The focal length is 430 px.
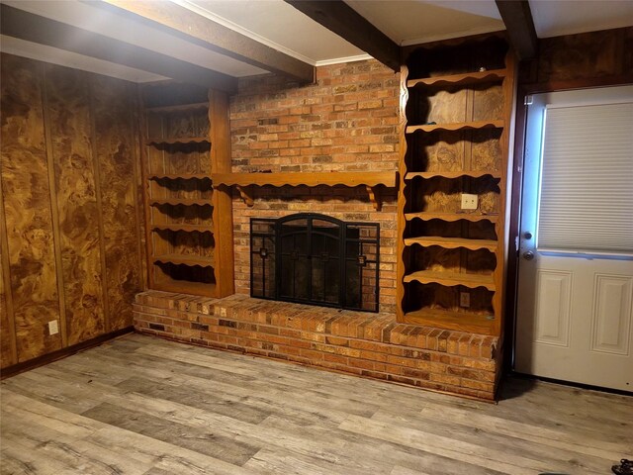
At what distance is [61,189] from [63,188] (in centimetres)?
2

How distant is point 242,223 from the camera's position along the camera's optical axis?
3979 mm

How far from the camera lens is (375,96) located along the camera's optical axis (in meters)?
3.29

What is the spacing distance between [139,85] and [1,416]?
297 centimetres

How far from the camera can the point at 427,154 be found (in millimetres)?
3223

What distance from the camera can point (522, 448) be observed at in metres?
2.29

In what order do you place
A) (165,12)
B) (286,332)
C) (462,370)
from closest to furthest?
(165,12)
(462,370)
(286,332)

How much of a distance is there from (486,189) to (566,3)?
118cm

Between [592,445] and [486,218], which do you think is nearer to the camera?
[592,445]

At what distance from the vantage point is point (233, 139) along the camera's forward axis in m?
3.93

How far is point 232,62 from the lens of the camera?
11.2ft

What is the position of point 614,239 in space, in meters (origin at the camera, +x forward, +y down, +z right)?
(2.82, 0.02, 1.94)

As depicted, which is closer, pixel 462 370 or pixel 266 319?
pixel 462 370

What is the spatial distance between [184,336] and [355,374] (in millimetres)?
1644

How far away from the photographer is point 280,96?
367 centimetres

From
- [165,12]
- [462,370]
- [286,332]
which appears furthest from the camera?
[286,332]

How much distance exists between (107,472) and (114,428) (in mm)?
408

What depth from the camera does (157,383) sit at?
3.10 m

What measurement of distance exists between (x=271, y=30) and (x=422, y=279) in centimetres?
195

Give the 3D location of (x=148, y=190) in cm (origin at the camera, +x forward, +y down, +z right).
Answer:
(427, -46, -165)

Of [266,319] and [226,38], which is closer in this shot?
[226,38]

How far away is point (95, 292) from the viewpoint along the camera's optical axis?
12.6ft

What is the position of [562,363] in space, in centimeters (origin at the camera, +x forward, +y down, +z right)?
(301, 88, 171)
